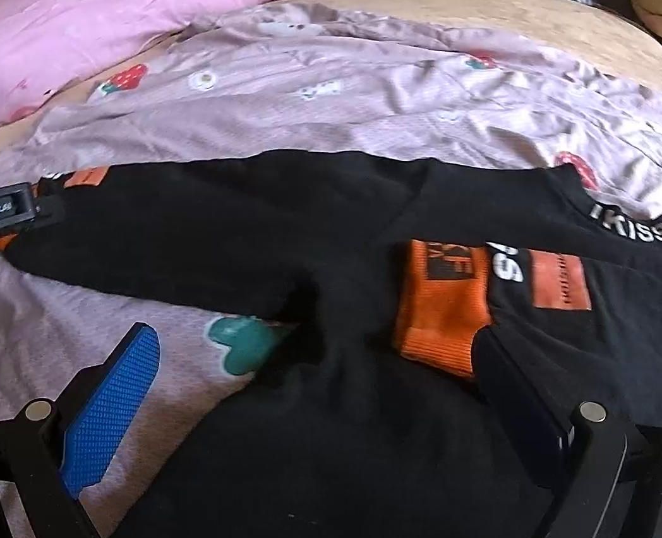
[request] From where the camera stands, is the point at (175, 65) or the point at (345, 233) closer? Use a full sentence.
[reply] Between the point at (175, 65) and the point at (345, 233), the one closer to the camera is the point at (345, 233).
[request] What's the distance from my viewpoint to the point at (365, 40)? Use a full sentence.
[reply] The camera sees the point at (365, 40) at a depth of 48 cm.
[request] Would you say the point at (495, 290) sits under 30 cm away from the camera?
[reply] yes
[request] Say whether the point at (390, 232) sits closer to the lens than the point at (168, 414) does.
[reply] no
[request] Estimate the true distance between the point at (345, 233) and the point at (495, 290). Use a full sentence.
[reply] The Euclidean distance from the point at (345, 233) to the point at (495, 290) measures 10 cm.
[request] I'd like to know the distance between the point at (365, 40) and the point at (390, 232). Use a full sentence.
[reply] In the real scene, the point at (365, 40) and the point at (390, 232) are separated by 37 cm, point to point.
